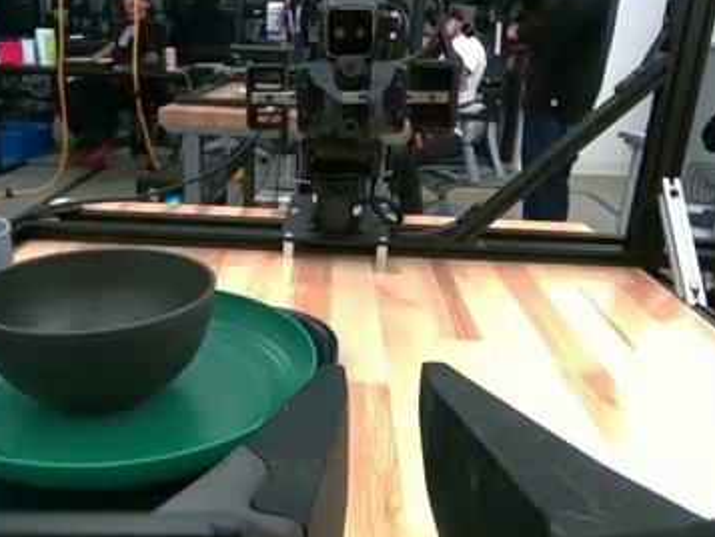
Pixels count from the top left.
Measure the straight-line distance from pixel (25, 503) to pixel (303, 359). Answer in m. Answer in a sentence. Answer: A string stretched from pixel (25, 503) to pixel (303, 359) would measure 0.190m.
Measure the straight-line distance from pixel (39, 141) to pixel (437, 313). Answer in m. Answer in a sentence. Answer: A string stretched from pixel (39, 141) to pixel (437, 313) would measure 4.446m.
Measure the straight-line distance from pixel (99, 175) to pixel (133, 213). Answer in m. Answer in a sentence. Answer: A string stretched from pixel (99, 175) to pixel (133, 213) would measure 3.659m.
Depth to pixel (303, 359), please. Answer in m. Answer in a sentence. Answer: The estimated depth of pixel (303, 359) from the camera is 0.446m.
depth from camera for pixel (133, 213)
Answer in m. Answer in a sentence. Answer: The image puts pixel (133, 213) at a depth of 0.818m.
